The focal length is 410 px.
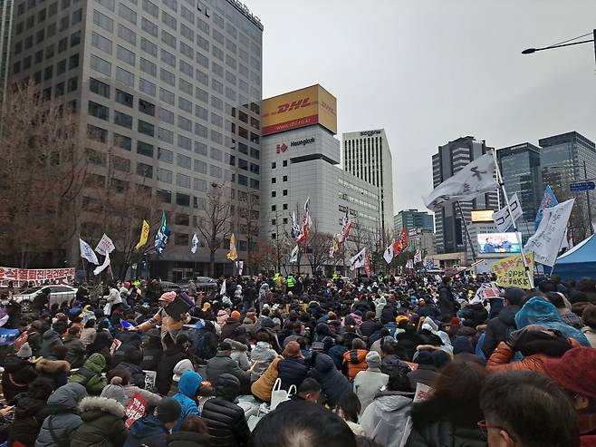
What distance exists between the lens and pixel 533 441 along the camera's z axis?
1.53 metres

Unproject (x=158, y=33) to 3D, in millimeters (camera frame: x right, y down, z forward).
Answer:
(-21084, -28658, 62000)

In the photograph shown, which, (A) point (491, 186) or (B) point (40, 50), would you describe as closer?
(A) point (491, 186)

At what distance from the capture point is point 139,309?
13.2 m

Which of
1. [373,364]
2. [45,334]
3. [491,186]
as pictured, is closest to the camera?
[373,364]

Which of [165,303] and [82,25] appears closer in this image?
[165,303]

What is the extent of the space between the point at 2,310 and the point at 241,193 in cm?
6665

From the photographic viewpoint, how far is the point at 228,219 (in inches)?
2532

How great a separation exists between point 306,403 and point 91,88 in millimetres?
58572

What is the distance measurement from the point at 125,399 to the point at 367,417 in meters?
2.81

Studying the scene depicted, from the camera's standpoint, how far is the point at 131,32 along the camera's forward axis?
2264 inches

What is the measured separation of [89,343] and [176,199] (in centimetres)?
5535

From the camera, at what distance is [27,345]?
714 cm

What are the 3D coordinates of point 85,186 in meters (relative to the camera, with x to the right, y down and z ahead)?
(-18.28, -3.20, 35.41)

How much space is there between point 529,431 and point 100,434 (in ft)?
11.6

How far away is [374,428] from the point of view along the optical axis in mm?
3680

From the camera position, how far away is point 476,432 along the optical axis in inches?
89.0

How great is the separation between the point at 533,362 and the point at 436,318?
29.1ft

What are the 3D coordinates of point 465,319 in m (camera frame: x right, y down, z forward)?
(3.52, 2.03, 8.68)

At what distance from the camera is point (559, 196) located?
3706cm

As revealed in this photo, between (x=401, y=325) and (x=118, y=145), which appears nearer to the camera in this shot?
(x=401, y=325)

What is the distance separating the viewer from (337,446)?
57.0 inches

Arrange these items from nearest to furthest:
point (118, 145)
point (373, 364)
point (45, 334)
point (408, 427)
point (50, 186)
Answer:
point (408, 427)
point (373, 364)
point (45, 334)
point (50, 186)
point (118, 145)
